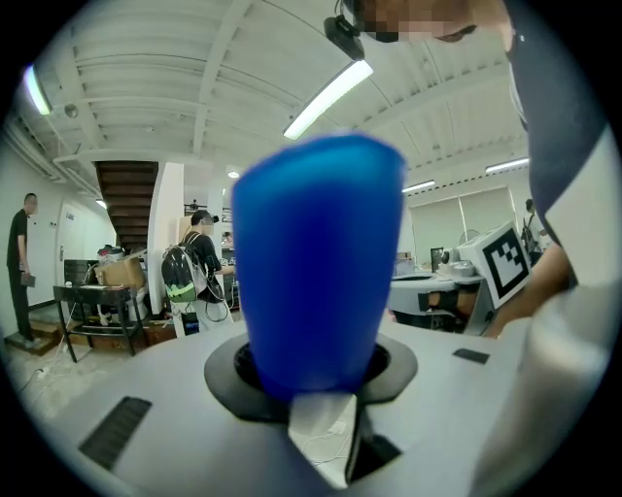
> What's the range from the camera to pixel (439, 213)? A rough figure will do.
347cm.
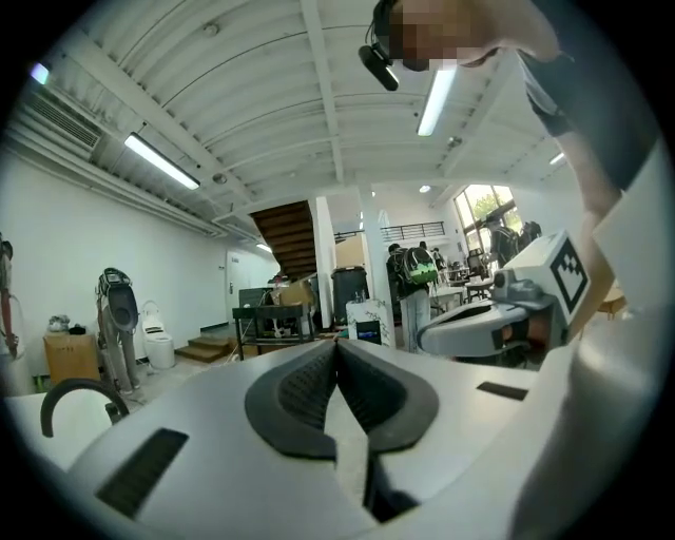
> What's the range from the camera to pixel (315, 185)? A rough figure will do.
245cm.
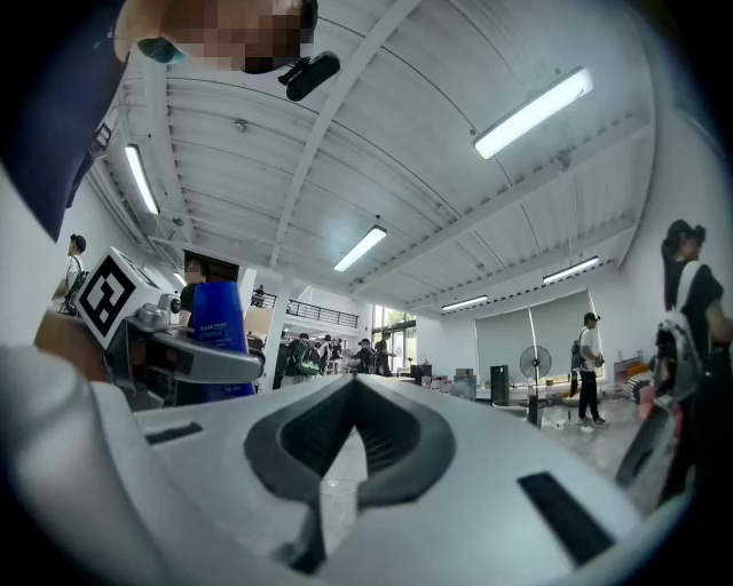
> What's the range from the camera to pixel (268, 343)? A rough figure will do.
277cm.
